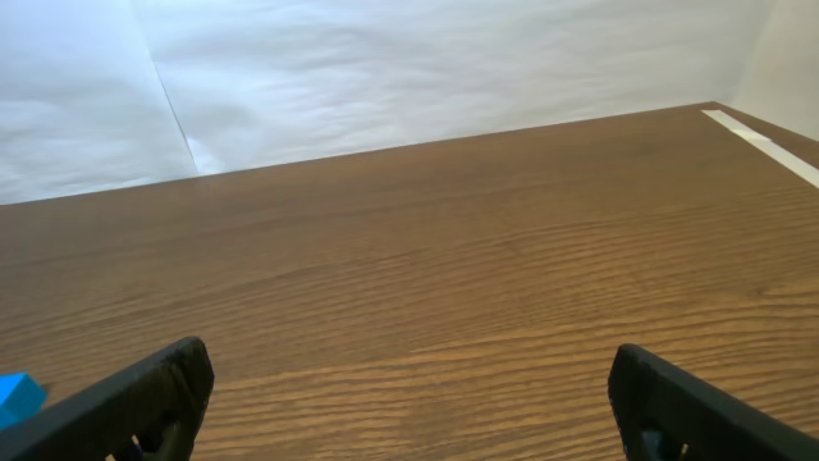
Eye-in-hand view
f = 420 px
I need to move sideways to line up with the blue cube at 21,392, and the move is 27 cm left.
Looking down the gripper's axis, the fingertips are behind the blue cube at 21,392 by 9 cm.
